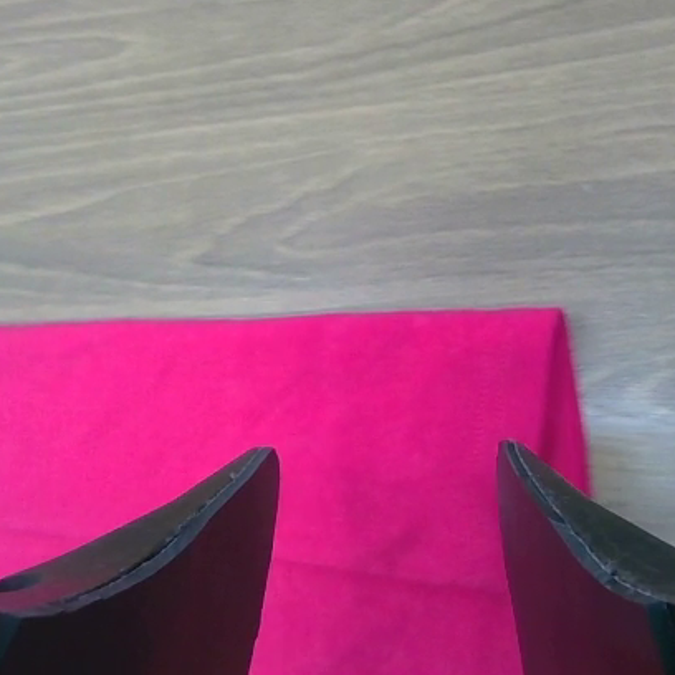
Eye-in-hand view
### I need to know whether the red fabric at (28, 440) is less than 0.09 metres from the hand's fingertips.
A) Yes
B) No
B)

